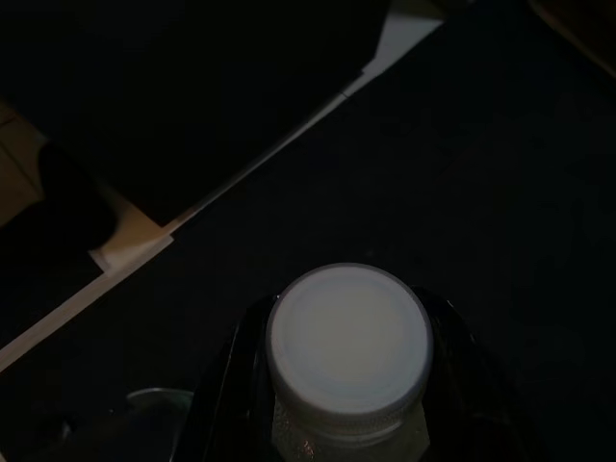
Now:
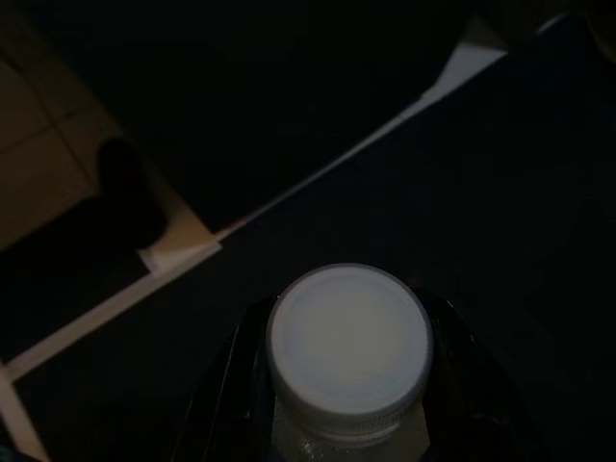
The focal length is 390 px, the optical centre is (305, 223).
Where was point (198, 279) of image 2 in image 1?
[154, 274]
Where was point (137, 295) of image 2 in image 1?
[92, 296]
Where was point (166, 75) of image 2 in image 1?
[58, 55]
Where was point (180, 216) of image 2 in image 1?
[129, 213]
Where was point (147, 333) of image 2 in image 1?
[106, 333]
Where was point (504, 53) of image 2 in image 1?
[440, 22]
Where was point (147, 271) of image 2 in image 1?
[101, 271]
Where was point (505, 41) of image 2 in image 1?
[440, 9]
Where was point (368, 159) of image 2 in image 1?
[315, 138]
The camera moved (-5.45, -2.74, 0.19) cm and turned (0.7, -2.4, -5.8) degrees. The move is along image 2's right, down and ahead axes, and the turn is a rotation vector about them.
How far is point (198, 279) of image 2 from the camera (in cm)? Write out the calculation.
Match in image 1: (154, 274)
Lens distortion: small
Without the rotation = (154, 274) rotated by (-0.7, 2.4, 5.8) degrees = (168, 264)
Shift in x = 168 - 198 = -30 px
Pixels from centre = 168 - 305 = -137 px
Depth = (focal length * move right - pixels from centre * move ahead) / shift = (390 * (-5.45) - (-137) * 0.19) / (-30) = (-2125.5 - (-26.03)) / (-30) = -2099.47 / (-30) = 70.0 cm
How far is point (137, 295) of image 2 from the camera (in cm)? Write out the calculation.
Match in image 1: (92, 296)
Lens distortion: small
Without the rotation = (92, 296) rotated by (-0.7, 2.4, 5.8) degrees = (106, 279)
Shift in x = 106 - 137 = -31 px
Pixels from centre = 106 - 305 = -199 px
Depth = (focal length * move right - pixels from centre * move ahead) / shift = (390 * (-5.45) - (-199) * 0.19) / (-31) = (-2125.5 - (-37.81)) / (-31) = -2087.69 / (-31) = 67.3 cm
